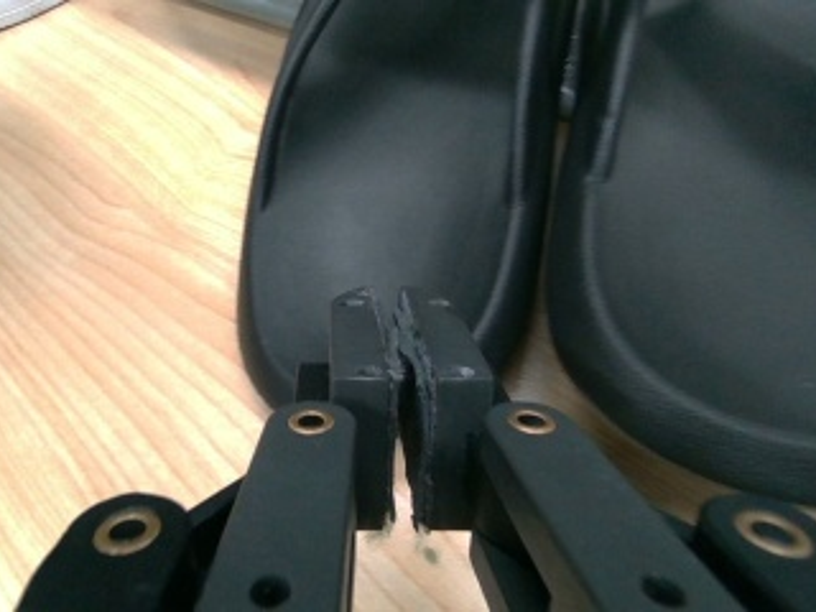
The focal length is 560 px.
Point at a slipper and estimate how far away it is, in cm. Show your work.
Position in the image: (399, 189)
Endpoints: (253, 185), (542, 218)
Apparent size = sqrt((542 - 253)^2 + (218 - 185)^2) = 291 px
Real size ≈ 9.1 cm
Depth = focal length * real size / apparent size = 560 * 9.1 / 291 = 17.5 cm
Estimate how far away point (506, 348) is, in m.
0.147
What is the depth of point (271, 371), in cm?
15.9
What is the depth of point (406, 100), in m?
0.182
